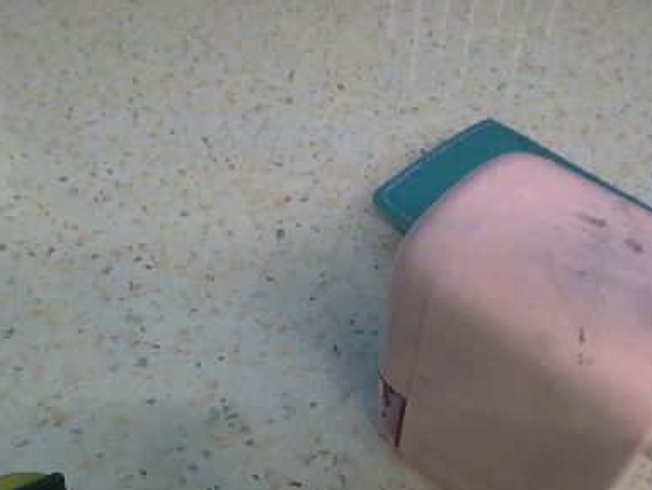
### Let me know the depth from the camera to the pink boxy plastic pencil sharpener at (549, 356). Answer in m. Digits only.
0.122

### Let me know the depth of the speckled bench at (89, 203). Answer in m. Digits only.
0.261

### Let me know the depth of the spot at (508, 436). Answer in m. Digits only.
0.140

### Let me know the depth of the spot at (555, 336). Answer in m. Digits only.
0.122

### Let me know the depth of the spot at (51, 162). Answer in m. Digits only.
0.280

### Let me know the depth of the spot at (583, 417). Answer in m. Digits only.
0.122

